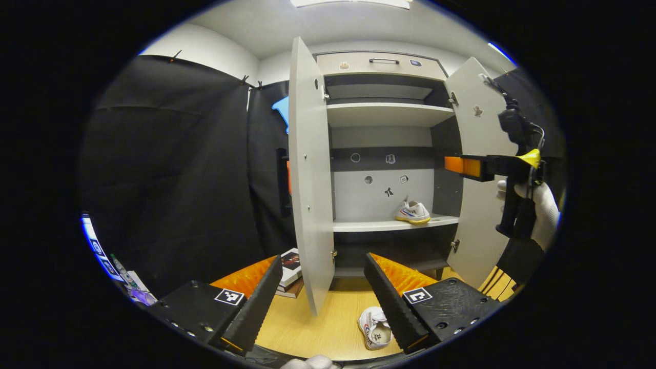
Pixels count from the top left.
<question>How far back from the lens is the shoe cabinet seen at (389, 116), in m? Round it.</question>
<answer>About 0.50 m from the camera.</answer>
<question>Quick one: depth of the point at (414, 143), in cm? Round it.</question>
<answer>Its depth is about 61 cm.</answer>
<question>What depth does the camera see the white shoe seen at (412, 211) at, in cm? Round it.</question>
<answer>About 43 cm.</answer>
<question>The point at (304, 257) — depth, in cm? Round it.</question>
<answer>Around 24 cm.</answer>
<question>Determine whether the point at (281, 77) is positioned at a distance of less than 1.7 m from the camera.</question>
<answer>yes</answer>
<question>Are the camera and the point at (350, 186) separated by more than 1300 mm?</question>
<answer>no</answer>
